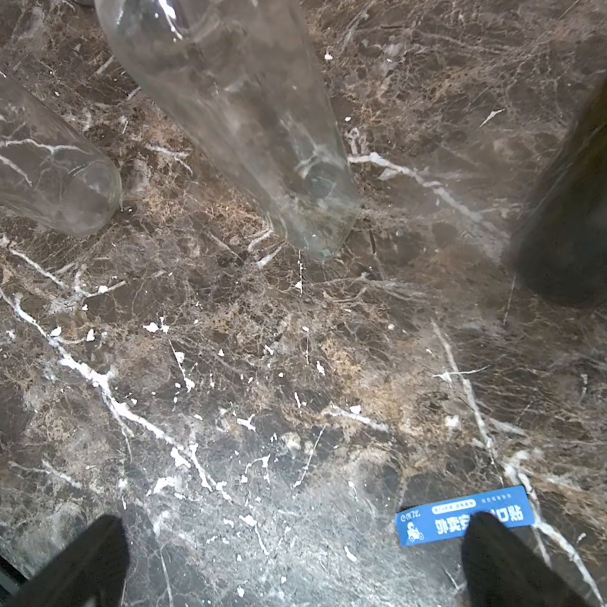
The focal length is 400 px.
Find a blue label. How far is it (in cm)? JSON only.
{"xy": [436, 521], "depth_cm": 24.8}
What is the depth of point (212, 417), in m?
0.303
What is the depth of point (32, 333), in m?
0.369
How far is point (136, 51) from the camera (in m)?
0.126
